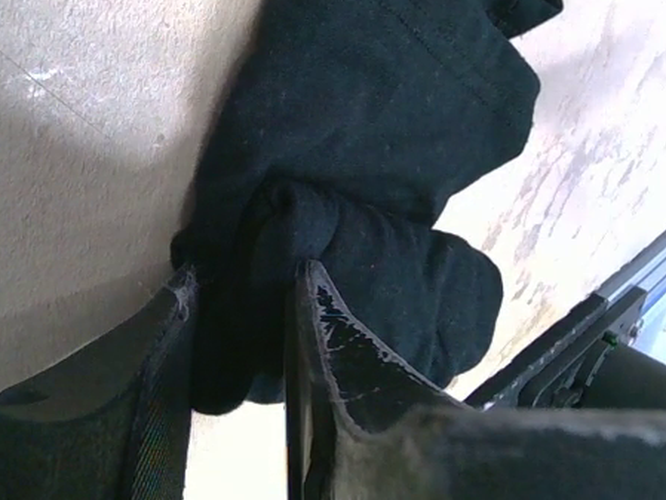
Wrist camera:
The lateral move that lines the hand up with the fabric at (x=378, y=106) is 1.2 in right.
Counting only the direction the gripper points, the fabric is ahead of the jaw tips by 1.4 in.
